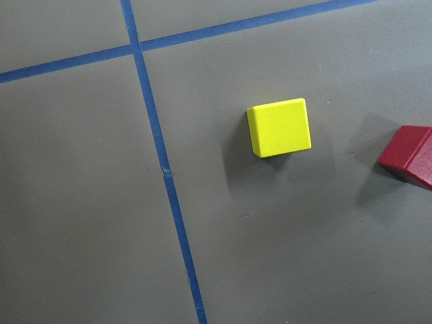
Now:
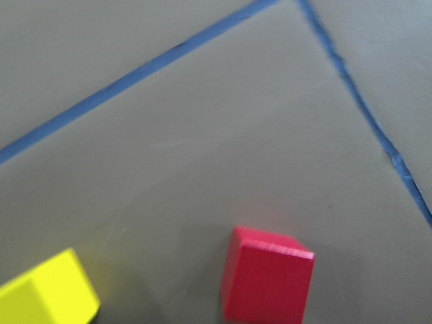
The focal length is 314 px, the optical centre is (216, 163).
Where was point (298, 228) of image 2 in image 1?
out of view
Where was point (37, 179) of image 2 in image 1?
[286, 44]
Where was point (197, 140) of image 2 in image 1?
[401, 57]
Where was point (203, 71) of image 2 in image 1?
[424, 10]
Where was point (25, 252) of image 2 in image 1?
[261, 92]
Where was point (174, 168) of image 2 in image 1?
[378, 71]
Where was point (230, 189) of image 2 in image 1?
[408, 100]
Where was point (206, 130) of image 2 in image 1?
[410, 53]
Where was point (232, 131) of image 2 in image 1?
[426, 61]
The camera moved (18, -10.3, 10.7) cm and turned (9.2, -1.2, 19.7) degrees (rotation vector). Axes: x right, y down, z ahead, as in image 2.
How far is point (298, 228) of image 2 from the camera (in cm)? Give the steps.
In image 1: out of view, so can't triangulate
Estimated depth ≈ 24.4 cm
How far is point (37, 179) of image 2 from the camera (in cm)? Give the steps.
In image 1: (286, 44)
Lens distortion: small
Corrected for the turn = (286, 44) rotated by (-9.2, 1.2, -19.7) degrees = (255, 81)
Shift in x = 255 − 37 = 218 px
Pixels from centre = 255 − 216 = 39 px
Depth = (focal length × move right − pixels from centre × move ahead) ÷ shift = (314 × 18 − 39 × 10.7) ÷ 218 = (5652 − 417.3) ÷ 218 = 5234.7 ÷ 218 = 24.0 cm
